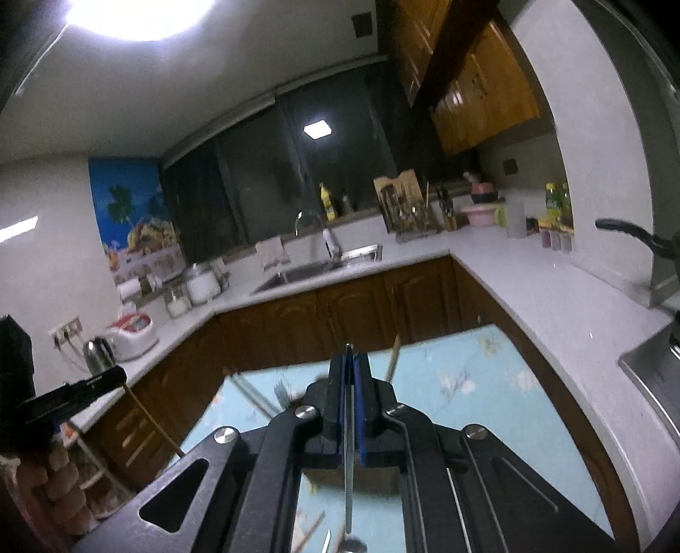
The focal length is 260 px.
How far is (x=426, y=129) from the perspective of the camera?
1599 mm

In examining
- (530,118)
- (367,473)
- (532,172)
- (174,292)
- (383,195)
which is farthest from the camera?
(174,292)

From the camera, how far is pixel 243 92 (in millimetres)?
1501

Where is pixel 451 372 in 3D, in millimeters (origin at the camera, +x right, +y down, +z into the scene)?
(221, 167, 495)

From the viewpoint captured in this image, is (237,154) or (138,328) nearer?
(138,328)

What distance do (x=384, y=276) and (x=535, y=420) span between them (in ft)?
3.449

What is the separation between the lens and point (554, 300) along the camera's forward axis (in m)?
0.486

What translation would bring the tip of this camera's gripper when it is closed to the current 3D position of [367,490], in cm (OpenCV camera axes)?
(3.1, 25.3, 17.3)

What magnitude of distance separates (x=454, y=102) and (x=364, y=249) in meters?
1.105

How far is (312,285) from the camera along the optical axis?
1366 mm

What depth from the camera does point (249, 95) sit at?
1577 mm

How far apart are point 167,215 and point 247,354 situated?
1.595 m

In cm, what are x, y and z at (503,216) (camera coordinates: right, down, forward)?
(70.8, -33.9, 98.6)

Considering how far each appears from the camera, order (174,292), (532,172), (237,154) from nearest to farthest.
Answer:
(532,172) < (174,292) < (237,154)

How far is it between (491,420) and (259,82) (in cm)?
229.1

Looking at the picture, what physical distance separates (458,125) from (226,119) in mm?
1836

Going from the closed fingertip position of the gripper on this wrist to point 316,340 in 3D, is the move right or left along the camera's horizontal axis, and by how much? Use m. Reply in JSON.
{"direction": "left", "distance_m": 0.169}

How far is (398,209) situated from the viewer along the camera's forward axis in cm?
152.0

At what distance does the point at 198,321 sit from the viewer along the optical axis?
139.1 centimetres

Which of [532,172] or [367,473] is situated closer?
[367,473]

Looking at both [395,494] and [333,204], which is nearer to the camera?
[395,494]

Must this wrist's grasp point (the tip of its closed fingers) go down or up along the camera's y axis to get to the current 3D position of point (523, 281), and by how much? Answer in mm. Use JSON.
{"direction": "up", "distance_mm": 67}

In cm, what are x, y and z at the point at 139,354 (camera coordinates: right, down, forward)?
(-108.7, 32.8, 103.8)

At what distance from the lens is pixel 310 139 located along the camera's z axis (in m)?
1.775

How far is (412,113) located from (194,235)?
7.103ft

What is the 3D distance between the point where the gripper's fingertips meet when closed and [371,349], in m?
1.375

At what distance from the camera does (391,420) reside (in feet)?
0.235
